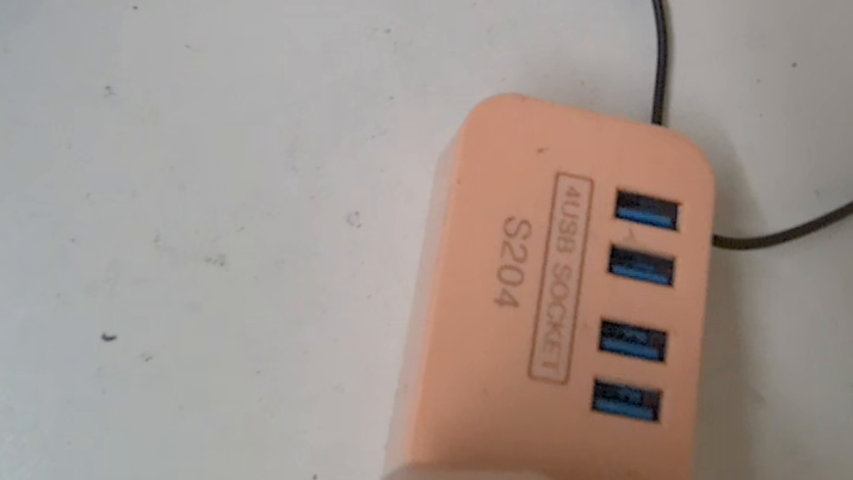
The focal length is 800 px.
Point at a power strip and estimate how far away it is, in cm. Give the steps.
Pixel: (560, 311)
Endpoints: (413, 321), (698, 373)
Apparent span = sqrt((698 - 413)**2 + (373 - 321)**2) = 290 px
Actual span ~ 5.0 cm
Distance from the camera = focal length * actual span / apparent span = 800 * 5.0 / 290 = 13.8 cm
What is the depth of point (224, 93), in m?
0.17
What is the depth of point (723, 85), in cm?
18.7
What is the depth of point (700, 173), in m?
0.15
